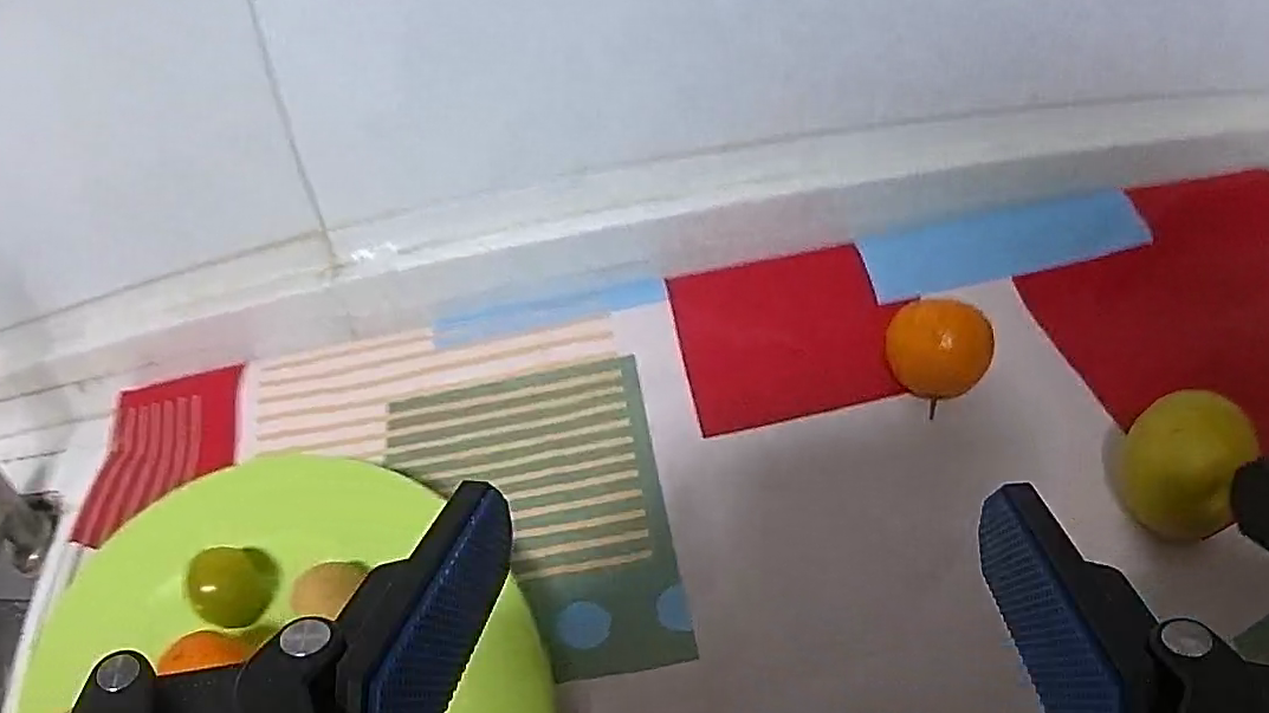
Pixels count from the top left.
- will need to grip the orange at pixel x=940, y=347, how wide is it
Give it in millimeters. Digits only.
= 40
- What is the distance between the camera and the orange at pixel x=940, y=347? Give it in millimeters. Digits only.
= 255
